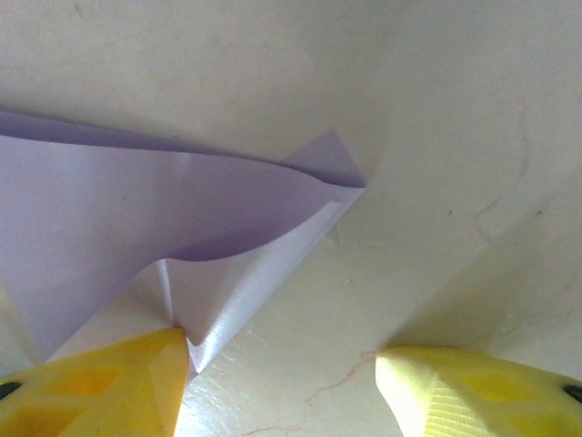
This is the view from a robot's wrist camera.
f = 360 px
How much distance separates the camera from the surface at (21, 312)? Roughly 102 millimeters
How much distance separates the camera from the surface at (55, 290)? Roughly 92 millimeters
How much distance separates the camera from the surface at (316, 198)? Roughly 61 millimeters
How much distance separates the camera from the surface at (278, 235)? Roughly 66 millimeters
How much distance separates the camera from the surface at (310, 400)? Roughly 98 millimeters
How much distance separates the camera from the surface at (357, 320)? Roughly 78 millimeters
